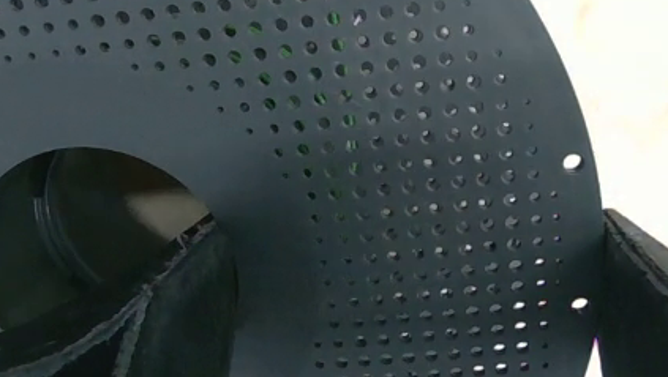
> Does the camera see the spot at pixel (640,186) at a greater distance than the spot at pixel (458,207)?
yep
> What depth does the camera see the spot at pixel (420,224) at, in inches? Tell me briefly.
Somewhere near 5.1 inches.
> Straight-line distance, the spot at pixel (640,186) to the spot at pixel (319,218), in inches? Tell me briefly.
Close to 6.0 inches.
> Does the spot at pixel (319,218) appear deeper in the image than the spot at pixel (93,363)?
yep
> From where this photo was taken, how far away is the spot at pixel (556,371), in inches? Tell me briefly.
Estimated at 5.2 inches.
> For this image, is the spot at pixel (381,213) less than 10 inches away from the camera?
yep
